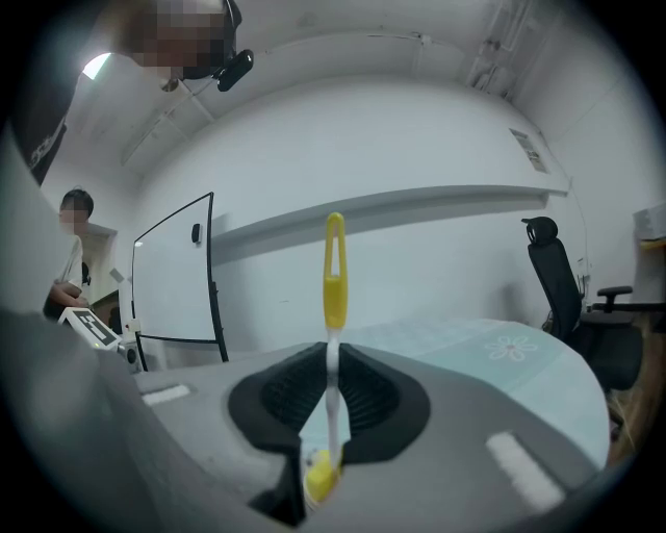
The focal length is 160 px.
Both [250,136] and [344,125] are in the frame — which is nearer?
[344,125]

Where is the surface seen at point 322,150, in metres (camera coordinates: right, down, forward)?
(-0.079, -0.768, 0.931)

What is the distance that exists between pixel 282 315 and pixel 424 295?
92.8 cm

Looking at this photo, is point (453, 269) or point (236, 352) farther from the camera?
point (236, 352)

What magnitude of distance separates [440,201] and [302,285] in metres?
1.147

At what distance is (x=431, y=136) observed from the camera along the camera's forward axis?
869 millimetres

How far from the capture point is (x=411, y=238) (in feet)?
3.154

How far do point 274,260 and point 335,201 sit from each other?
0.565 metres

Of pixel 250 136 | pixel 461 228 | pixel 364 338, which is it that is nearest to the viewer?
pixel 364 338

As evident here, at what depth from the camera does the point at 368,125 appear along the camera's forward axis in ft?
3.046

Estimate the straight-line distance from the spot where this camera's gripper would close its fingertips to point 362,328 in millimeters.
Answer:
883

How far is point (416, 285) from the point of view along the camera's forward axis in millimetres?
919

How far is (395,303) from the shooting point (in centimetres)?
92.0

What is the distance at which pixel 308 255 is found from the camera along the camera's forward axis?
3.341ft

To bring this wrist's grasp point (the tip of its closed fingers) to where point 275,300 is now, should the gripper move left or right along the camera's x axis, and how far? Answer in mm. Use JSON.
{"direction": "left", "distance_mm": 386}

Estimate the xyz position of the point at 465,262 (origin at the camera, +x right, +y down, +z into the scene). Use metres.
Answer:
(0.908, -0.005, 0.896)

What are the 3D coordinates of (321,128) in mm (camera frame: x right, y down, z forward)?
(-95, -1014, 964)

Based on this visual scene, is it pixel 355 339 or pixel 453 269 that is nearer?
pixel 355 339

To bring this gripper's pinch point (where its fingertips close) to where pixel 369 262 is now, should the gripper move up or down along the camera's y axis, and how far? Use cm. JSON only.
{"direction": "up", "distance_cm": 5.7}

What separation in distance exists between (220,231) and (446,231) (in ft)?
5.143

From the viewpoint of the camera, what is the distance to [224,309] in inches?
41.05

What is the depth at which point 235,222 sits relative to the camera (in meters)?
0.929

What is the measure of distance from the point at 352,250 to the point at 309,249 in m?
0.279

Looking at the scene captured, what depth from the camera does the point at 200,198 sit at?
2.723 ft

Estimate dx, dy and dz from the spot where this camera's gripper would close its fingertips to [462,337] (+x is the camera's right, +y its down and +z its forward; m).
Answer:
(0.494, 0.228, 0.357)

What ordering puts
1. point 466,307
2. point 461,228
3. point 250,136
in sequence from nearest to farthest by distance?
point 466,307
point 461,228
point 250,136

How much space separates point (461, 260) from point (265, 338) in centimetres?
145.4
